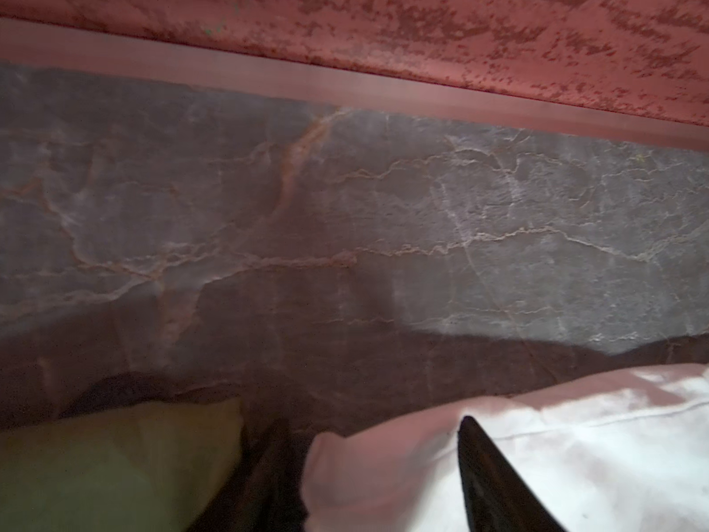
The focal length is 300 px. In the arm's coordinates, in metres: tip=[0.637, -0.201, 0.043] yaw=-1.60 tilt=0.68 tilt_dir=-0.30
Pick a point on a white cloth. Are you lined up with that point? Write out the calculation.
White cloth: pixel (659, 447)
Where the gripper would land, going straight down: (358, 414)
Offset right in the picture ≈ 0.126 m
Offset up in the picture ≈ -0.015 m
Picture right, in the arm's axes = (cos(yaw), sin(yaw)) = (cos(-1.60), sin(-1.60)) = (-0.029, -1.000)
Picture up, in the arm's axes = (-sin(yaw), cos(yaw)) = (1.000, -0.029)
Move = offset right × picture right + offset up × picture up = 0.126 × (-0.029, -1.000) + (-0.015) × (1.000, -0.029) = (-0.019, -0.126) m
Goal = tip + move = (0.637, -0.201) + (-0.019, -0.126) = (0.618, -0.327) m
Length of the move = √((-0.019)² + (-0.126)²) = 0.127 m
Lined up (within 0.02 m)? 0.127 ≥ 0.02, so no
